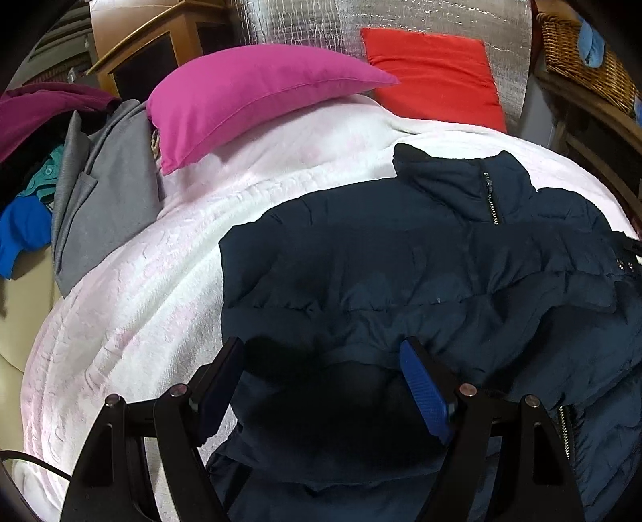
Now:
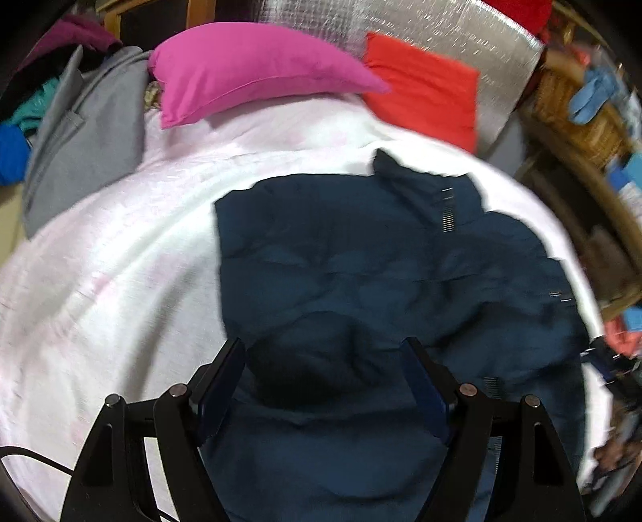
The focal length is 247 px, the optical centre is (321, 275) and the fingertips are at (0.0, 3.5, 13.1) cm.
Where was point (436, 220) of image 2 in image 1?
[477, 214]
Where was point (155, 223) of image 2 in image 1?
[169, 272]
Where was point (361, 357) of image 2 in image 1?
[391, 410]
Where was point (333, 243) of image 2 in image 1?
[350, 272]
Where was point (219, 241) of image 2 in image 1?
[223, 286]
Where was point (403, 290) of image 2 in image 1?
[445, 316]
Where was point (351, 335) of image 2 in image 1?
[383, 387]
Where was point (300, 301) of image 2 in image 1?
[315, 352]
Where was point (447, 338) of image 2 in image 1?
[508, 372]
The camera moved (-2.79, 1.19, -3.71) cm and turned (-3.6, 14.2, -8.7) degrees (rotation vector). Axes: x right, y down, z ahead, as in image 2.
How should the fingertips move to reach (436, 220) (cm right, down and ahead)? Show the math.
In image 1: (477, 214)
Lens distortion: too large to triangulate
Estimated depth ≈ 25.5 cm
Right of the camera ≈ 13.2 cm
Down from the camera ≈ -6.3 cm
Offset = (right, down, depth) − fingertips = (13.2, -6.3, 25.5) − (0.0, 3.5, 13.1) = (13.2, -9.8, 12.4) cm
Would closing now pinch that exact spot? no
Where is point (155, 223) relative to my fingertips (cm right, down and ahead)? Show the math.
In image 1: (169, 272)
Lens distortion: too large to triangulate
Estimated depth ≈ 21.7 cm
Right of the camera ≈ -17.7 cm
Down from the camera ≈ -5.7 cm
Offset = (right, down, depth) − fingertips = (-17.7, -5.7, 21.7) − (0.0, 3.5, 13.1) = (-17.7, -9.2, 8.6) cm
Would closing now pinch that exact spot? no
